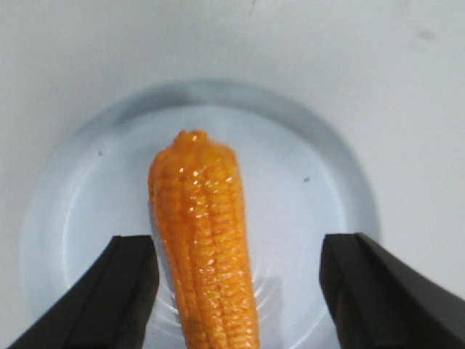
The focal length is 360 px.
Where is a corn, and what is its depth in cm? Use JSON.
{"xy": [196, 194], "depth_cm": 15.2}
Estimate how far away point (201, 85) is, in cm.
18.5
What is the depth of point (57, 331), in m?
0.07
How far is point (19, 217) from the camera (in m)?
0.19
